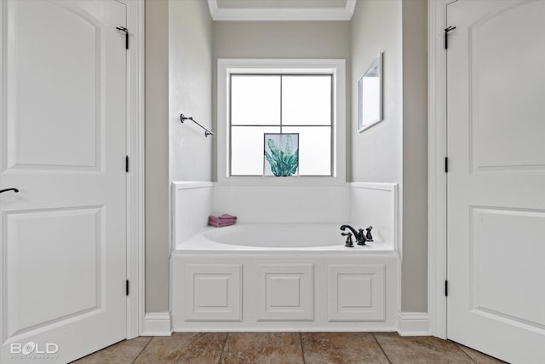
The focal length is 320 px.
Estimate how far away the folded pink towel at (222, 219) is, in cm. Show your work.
Edges: (207, 220), (237, 219)
Real size ≈ 27.0 cm
Size in pixels = √((237 − 207)² + (220 − 219)²) = 30 px
Distance = focal length × real size / size in pixels = 320 × 27.0 / 30 = 288.0 cm
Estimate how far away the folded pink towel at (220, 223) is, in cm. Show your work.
Edges: (207, 224), (235, 223)
Real size ≈ 25.3 cm
Size in pixels = √((235 − 207)² + (224 − 223)²) = 28 px
Distance = focal length × real size / size in pixels = 320 × 25.3 / 28 = 289.1 cm
